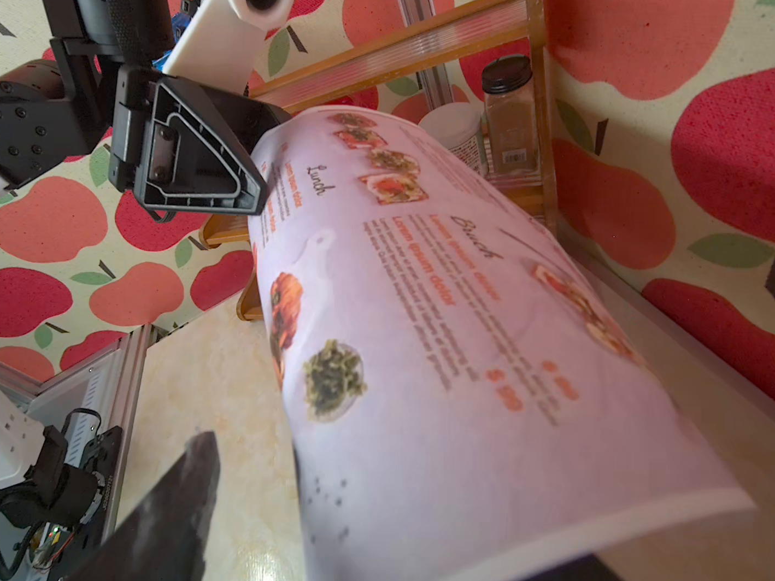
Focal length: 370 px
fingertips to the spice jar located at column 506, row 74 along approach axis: 31 cm
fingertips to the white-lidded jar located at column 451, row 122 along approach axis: 34 cm
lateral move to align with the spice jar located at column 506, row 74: right by 16 cm
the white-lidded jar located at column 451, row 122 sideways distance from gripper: right by 12 cm
